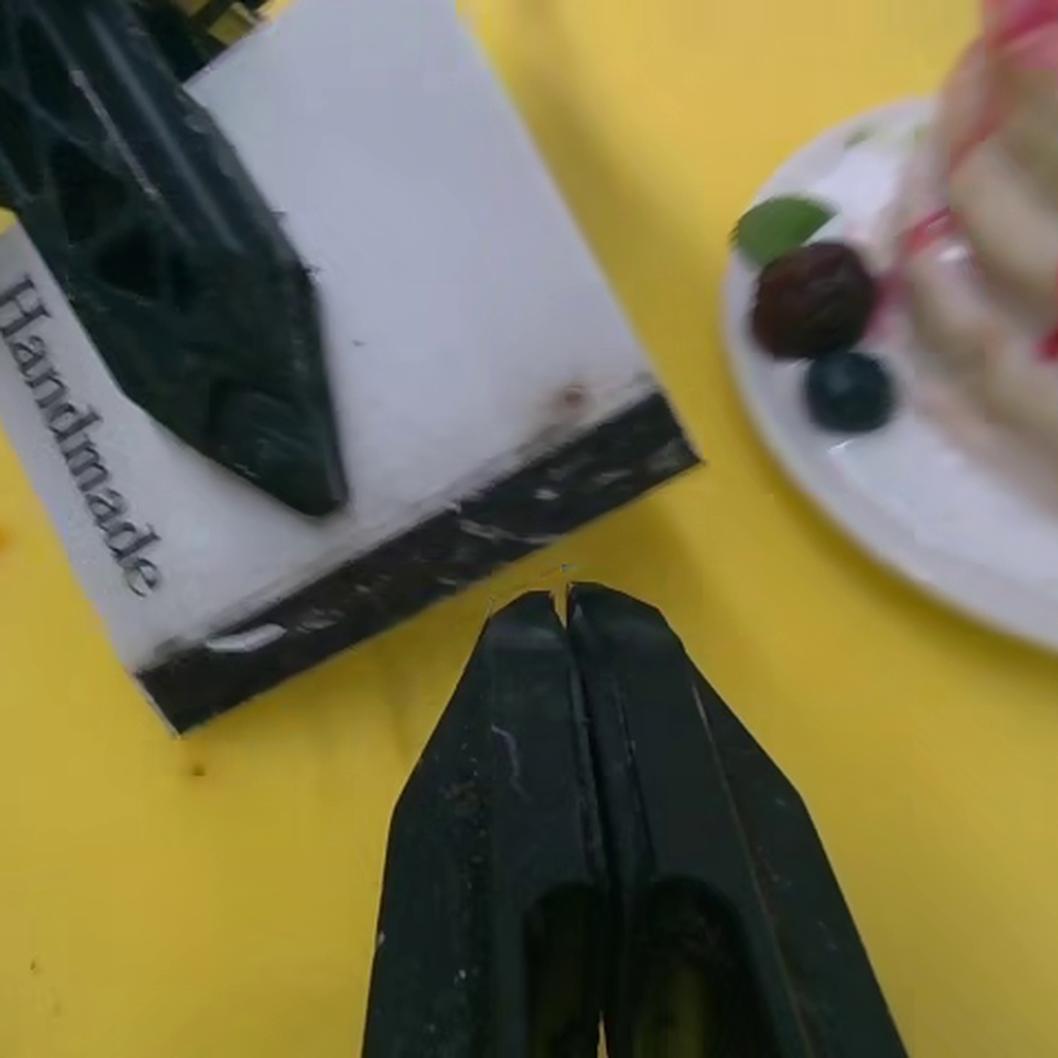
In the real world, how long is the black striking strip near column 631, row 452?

7.4 centimeters.

